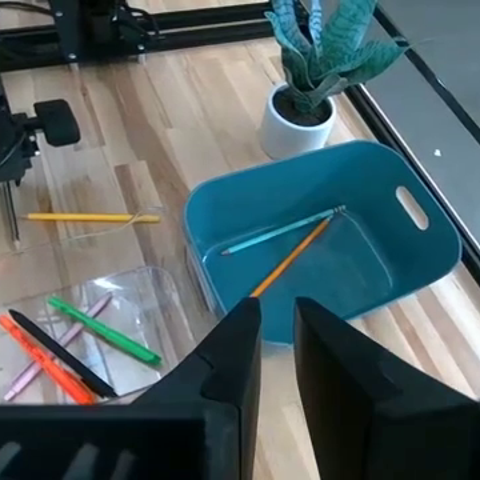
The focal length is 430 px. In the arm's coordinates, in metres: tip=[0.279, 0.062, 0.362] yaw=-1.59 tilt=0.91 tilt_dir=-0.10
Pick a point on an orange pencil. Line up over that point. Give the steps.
Orange pencil: at (63, 378)
Where the gripper would land: (213, 456)
Error right in the image ≈ -0.158 m
Error up in the image ≈ 0.069 m
Image right, in the arm's axes = (cos(yaw), sin(yaw)) = (cos(-1.59), sin(-1.59)) = (-0.019, -1.000)
Image up, in the arm's axes = (-sin(yaw), cos(yaw)) = (1.000, -0.019)
Move = error right × image right + error up × image up = -0.158 × (-0.019, -1.000) + 0.069 × (1.000, -0.019) = (0.072, 0.157) m
Goal = tip + move = (0.279, 0.062) + (0.072, 0.157) = (0.351, 0.219) m
Distance to move = √(0.072² + 0.157²) = 0.173 m
Lined up before moving (within 0.02 m)? 0.173 ≥ 0.02, so no
